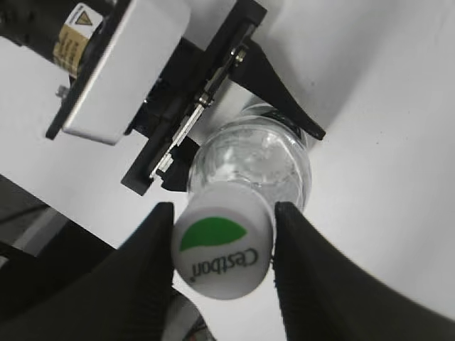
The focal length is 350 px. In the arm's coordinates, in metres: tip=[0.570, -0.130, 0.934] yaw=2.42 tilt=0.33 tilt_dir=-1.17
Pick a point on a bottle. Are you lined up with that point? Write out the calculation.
Bottle: pixel (252, 166)
Going straight down, the gripper lands at: (225, 230)
Offset right in the picture ≈ 0.003 m
Offset up in the picture ≈ 0.016 m
Picture right, in the arm's axes = (cos(yaw), sin(yaw)) = (cos(2.42), sin(2.42)) = (-0.751, 0.661)
Picture up, in the arm's axes = (-sin(yaw), cos(yaw)) = (-0.661, -0.751)
Move = offset right × picture right + offset up × picture up = 0.003 × (-0.751, 0.661) + 0.016 × (-0.661, -0.751) = (-0.013, -0.010) m
Target = tip + move = (0.570, -0.130) + (-0.013, -0.010) = (0.557, -0.140) m
Length of the move = √((-0.013)² + (-0.010)²) = 0.016 m
Lined up (within 0.02 m)? 0.016 < 0.02, so yes
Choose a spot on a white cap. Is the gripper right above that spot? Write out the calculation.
White cap: pixel (223, 232)
Going straight down, the gripper lands at: (225, 230)
Offset right in the picture ≈ 0.005 m
Offset up in the picture ≈ 0.011 m
Picture right, in the arm's axes = (cos(yaw), sin(yaw)) = (cos(2.42), sin(2.42)) = (-0.751, 0.661)
Picture up, in the arm's axes = (-sin(yaw), cos(yaw)) = (-0.661, -0.751)
Move = offset right × picture right + offset up × picture up = 0.005 × (-0.751, 0.661) + 0.011 × (-0.661, -0.751) = (-0.011, -0.005) m
Target = tip + move = (0.570, -0.130) + (-0.011, -0.005) = (0.559, -0.135) m
Length of the move = √((-0.011)² + (-0.005)²) = 0.012 m
Lined up (within 0.02 m)? 0.012 < 0.02, so yes
